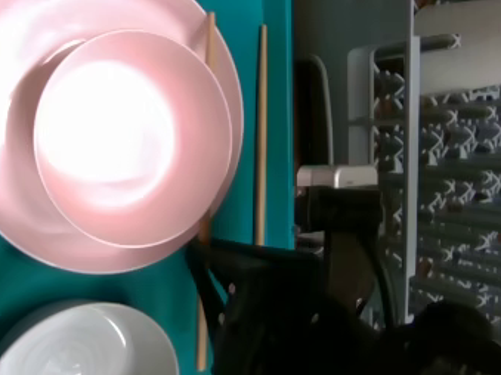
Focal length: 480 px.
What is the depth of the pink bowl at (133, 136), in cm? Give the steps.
Real size ≈ 11.6 cm
Opposite edges: (43, 94), (220, 182)
Size in the image = √((220 - 43)² + (182 - 94)²) = 198 px
Distance = focal length · real size / size in the image = 480 · 11.6 / 198 = 28.1 cm
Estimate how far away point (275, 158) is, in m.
0.37
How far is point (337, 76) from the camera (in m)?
0.35
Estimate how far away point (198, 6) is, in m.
0.30
